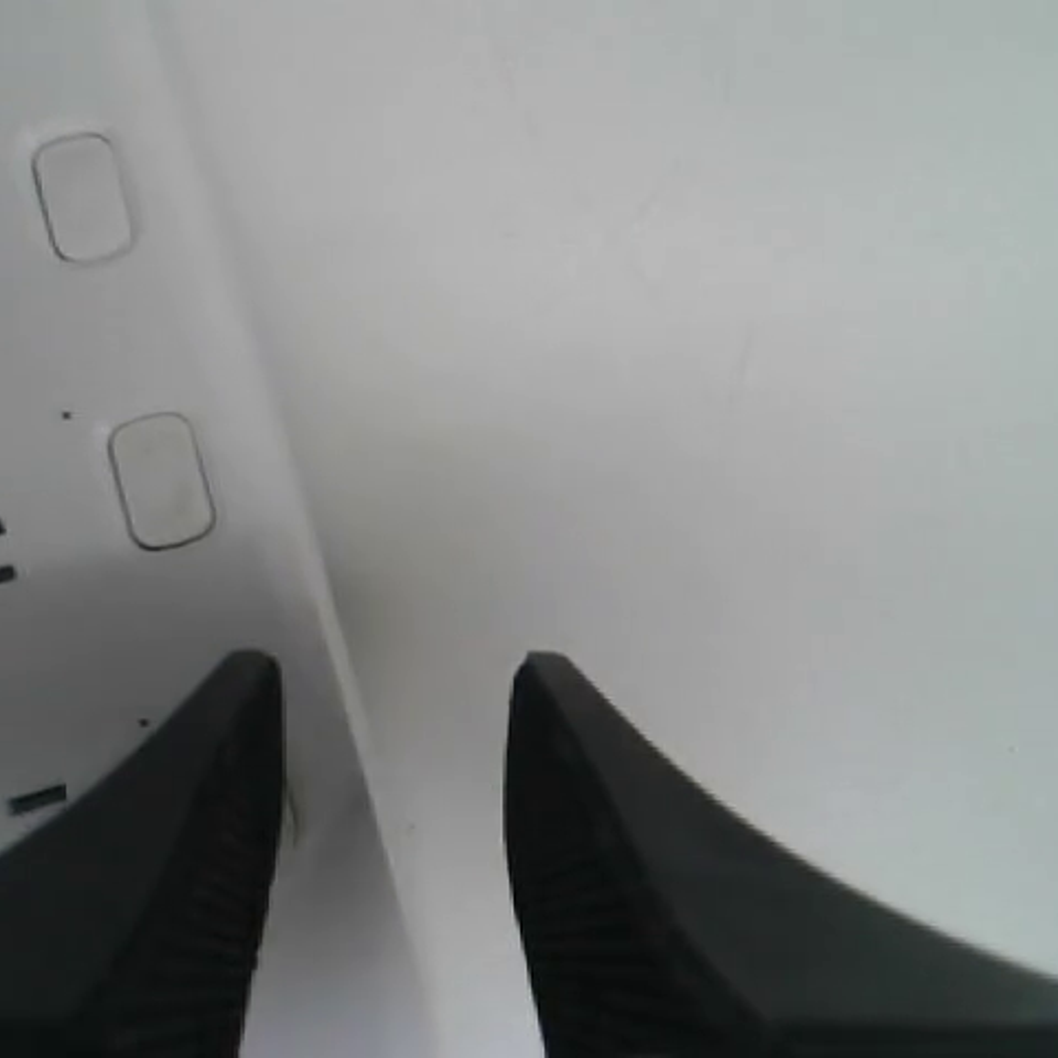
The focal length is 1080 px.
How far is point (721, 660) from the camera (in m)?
0.17
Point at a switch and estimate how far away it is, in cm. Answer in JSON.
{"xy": [155, 457], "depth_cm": 15.0}
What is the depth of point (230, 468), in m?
0.15
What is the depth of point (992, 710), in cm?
16.5
